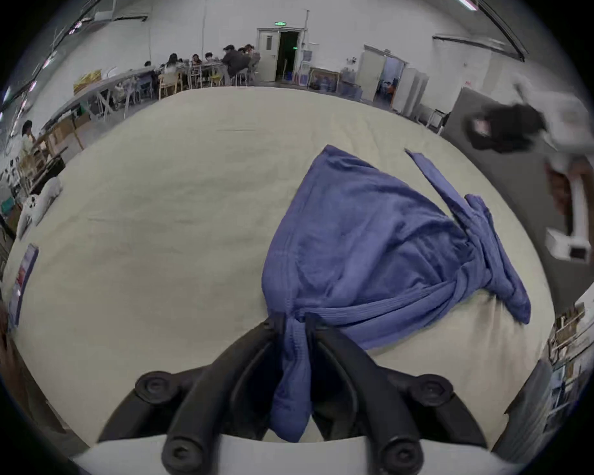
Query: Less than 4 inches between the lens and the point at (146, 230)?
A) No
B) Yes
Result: A
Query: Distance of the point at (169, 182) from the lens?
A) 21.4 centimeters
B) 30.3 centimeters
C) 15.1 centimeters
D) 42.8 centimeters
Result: A
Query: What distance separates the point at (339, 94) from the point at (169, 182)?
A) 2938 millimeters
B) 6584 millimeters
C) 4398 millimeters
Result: B
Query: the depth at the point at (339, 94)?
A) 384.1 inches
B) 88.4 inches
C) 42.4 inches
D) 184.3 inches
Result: D
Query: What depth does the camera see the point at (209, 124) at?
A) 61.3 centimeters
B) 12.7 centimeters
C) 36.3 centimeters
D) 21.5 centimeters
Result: C
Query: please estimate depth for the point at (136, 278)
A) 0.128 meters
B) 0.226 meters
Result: A
